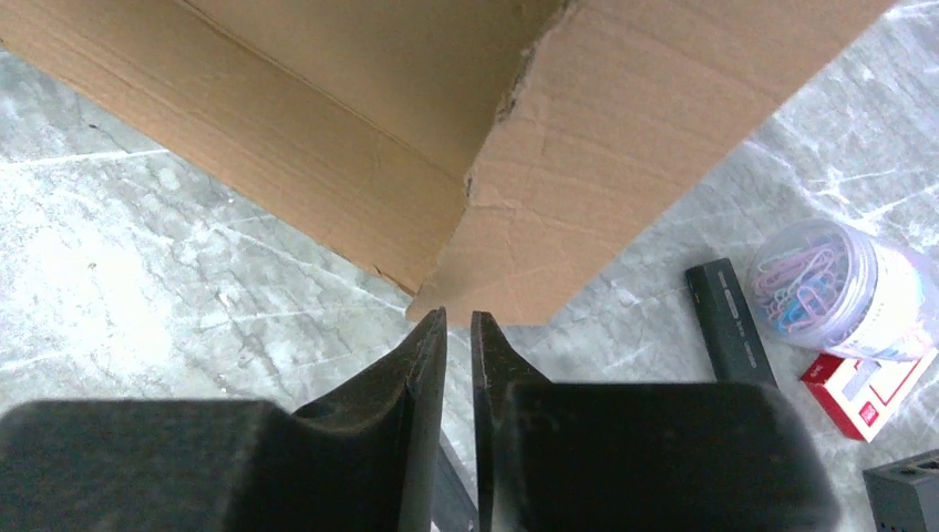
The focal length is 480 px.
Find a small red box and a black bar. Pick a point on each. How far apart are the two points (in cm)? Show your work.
Small red box: pixel (869, 388), depth: about 24.0 cm
Black bar: pixel (731, 321), depth: about 23.0 cm
Offset across the image: about 8.4 cm
Depth offset = 24.0 - 23.0 = 1.0 cm
Straight-line distance = sqrt(offset across the image^2 + depth offset^2) = sqrt(8.4^2 + 1.0^2) = 8.5 cm
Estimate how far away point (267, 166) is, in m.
0.19
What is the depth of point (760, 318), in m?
0.24
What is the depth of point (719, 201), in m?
0.25
